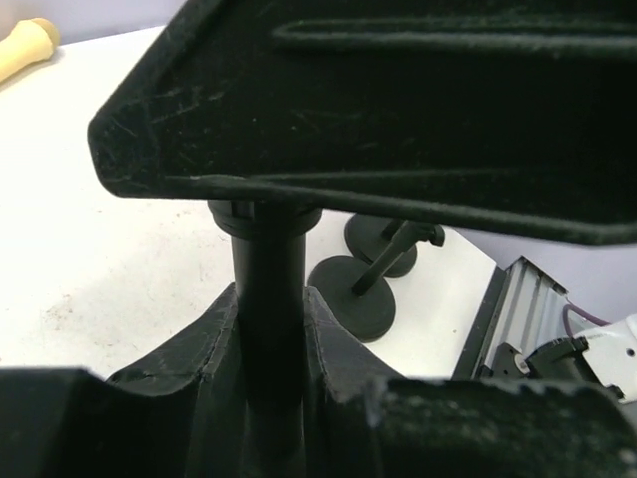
Question: From the camera's viewpoint, is the point at (258, 247) closer in than the point at (134, 42)? True or false?
Answer: True

Question: Find the depth of the point at (54, 185). (in cm) Leave out the unit.
Answer: 45.7

Question: whether the point at (361, 163) is farther from the viewer than the point at (222, 274)
True or false?
Answer: False

Question: In this photo, does the point at (81, 269) lie less than 60 cm from the point the shot was taken from? True or false?
Answer: True

Question: How far from the camera would you say the point at (447, 442) is, in cm? Leave out the unit.
Answer: 3.1

